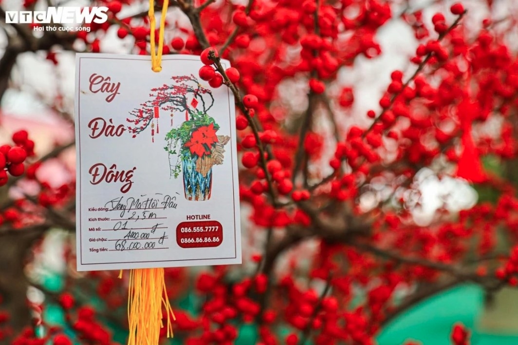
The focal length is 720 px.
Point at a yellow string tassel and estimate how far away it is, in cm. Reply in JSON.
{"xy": [147, 306], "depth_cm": 42.7}
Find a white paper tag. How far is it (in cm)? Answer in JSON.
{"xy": [154, 165], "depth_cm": 41.9}
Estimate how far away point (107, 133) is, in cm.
41.9
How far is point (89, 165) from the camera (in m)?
0.415
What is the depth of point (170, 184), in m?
0.419
